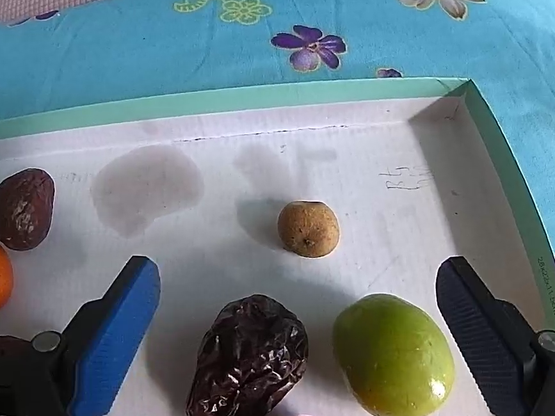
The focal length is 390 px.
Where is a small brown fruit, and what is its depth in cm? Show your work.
Location: (308, 228)
Endpoints: (278, 229), (340, 229)
Apparent size = 340 - 278 = 62 px
Actual size: about 2.5 cm
Depth = focal length * actual size / apparent size = 390 * 2.5 / 62 = 15.7 cm
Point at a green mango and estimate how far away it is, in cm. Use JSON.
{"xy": [394, 359], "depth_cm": 10.9}
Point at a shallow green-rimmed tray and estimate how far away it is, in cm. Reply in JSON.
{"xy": [202, 97], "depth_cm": 18.6}
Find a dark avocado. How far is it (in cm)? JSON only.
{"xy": [20, 207], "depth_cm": 14.5}
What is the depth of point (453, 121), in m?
0.21
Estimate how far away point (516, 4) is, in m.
0.29
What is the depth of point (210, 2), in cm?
27.7
